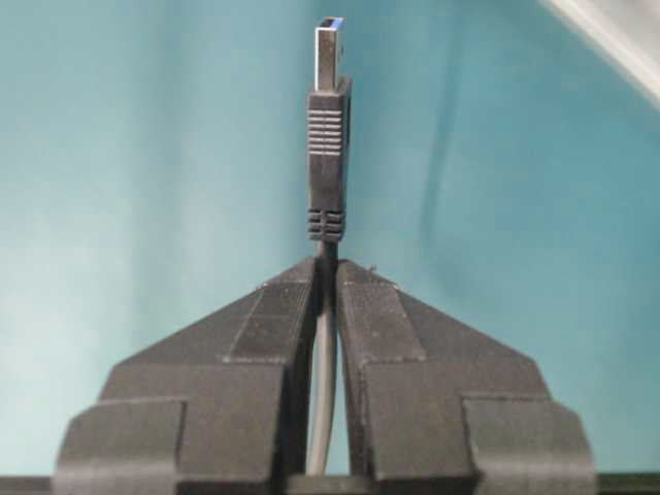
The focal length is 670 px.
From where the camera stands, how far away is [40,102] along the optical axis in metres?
0.266

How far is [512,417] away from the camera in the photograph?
8.0 cm

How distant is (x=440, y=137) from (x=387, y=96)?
0.089 feet

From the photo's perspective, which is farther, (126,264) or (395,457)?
(126,264)

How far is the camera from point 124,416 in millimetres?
80

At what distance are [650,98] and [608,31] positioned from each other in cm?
3.7

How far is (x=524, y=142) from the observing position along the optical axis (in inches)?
10.40

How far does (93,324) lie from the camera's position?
313mm

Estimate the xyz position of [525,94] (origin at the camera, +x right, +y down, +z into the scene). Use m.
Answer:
(0.076, -0.062, 0.255)

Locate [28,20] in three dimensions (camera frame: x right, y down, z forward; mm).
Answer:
(-112, -89, 251)

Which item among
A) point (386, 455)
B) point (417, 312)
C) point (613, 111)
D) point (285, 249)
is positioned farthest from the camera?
point (285, 249)

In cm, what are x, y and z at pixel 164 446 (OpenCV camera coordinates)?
(-1.9, 2.2, 7.8)

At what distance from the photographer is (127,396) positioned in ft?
0.272

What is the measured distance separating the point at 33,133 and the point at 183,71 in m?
0.068

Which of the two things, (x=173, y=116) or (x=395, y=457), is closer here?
(x=395, y=457)

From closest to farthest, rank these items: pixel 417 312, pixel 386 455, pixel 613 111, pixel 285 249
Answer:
pixel 386 455
pixel 417 312
pixel 613 111
pixel 285 249

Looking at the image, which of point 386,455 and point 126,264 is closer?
point 386,455

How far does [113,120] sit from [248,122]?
5.4 cm

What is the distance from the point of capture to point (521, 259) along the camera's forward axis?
0.289 meters

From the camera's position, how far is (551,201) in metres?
0.276

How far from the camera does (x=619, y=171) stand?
26.9 centimetres

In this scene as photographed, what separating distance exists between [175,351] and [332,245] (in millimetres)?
62

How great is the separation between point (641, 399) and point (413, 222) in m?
0.146
